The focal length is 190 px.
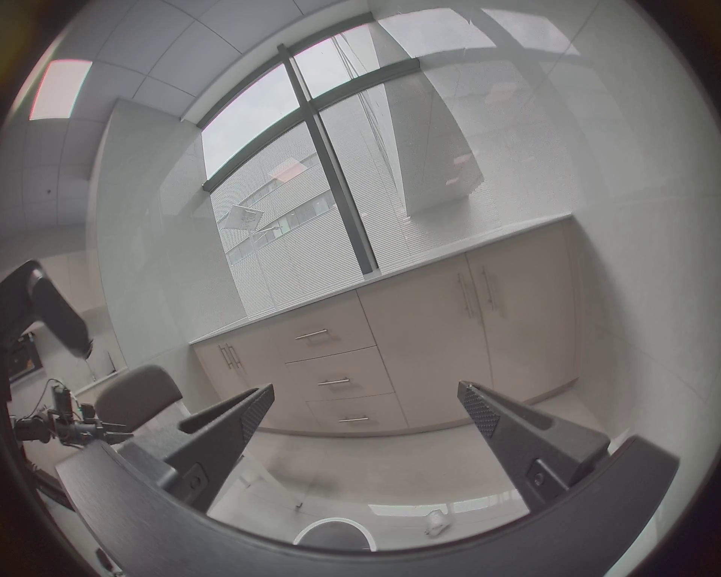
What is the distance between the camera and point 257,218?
4.264 feet

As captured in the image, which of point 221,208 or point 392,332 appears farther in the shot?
point 221,208

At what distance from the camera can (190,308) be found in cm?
109.1

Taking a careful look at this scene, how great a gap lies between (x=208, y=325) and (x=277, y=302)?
1.837ft

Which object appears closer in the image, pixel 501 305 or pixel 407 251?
pixel 501 305

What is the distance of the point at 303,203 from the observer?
3.840ft

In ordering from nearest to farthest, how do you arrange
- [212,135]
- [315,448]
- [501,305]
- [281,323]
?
[501,305]
[281,323]
[315,448]
[212,135]

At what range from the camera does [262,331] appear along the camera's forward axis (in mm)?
810

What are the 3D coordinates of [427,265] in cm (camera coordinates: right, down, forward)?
(20.5, -7.1, 58.5)

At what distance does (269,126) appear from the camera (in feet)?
3.46

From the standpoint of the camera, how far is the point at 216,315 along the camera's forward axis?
4.181ft

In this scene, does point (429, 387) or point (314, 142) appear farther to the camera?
point (314, 142)

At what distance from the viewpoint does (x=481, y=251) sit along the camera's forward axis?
1.746 feet

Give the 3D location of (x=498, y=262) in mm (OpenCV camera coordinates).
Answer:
(425, -81, 524)

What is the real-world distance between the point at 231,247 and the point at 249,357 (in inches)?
40.72

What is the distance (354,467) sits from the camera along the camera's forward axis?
2.309ft

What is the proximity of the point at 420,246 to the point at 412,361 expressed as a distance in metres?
0.64

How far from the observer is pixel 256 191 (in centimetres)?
125.5

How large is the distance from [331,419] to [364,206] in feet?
3.75

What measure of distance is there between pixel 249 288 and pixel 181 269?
55.1cm

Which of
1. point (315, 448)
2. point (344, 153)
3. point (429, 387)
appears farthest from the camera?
point (344, 153)

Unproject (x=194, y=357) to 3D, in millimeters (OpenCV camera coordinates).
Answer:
(-1121, 466, 1010)

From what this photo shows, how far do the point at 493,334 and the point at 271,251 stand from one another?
4.587 feet
